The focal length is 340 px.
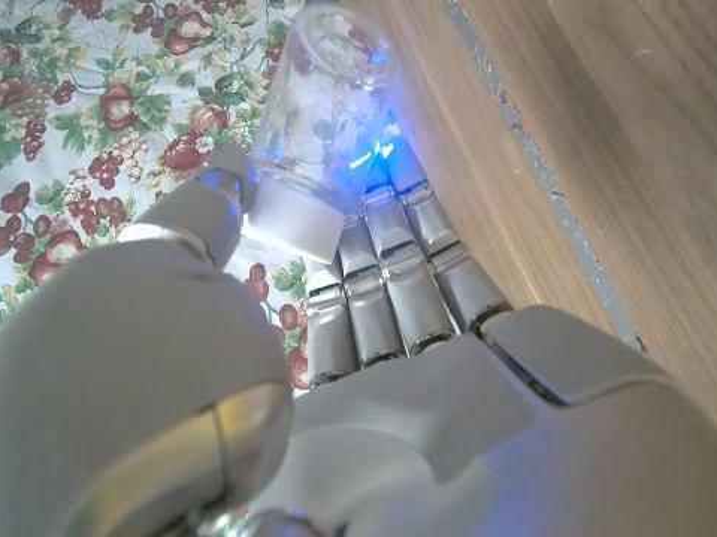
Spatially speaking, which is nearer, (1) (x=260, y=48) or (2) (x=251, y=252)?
(2) (x=251, y=252)

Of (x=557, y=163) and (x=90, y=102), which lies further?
(x=90, y=102)

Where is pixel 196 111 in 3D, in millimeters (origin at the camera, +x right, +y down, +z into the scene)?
(-275, -246, 588)

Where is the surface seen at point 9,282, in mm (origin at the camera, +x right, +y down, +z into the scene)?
(-526, 21, 529)

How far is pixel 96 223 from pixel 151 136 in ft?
0.51

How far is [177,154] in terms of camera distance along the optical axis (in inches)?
22.39

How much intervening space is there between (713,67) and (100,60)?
82.5 centimetres

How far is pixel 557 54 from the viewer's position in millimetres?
201

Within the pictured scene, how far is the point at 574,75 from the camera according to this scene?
0.20 m

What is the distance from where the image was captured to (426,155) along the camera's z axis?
1.581 ft

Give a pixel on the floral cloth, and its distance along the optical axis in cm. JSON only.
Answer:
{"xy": [36, 134], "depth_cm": 59.6}

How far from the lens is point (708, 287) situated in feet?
0.53

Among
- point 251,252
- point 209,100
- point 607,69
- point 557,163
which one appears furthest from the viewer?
point 209,100

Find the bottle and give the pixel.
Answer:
(320, 111)

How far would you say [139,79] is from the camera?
612 mm

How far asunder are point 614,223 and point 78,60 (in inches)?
33.37

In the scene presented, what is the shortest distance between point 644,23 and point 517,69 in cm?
9.5

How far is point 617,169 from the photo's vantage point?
0.621 ft

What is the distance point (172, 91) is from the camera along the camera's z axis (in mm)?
601
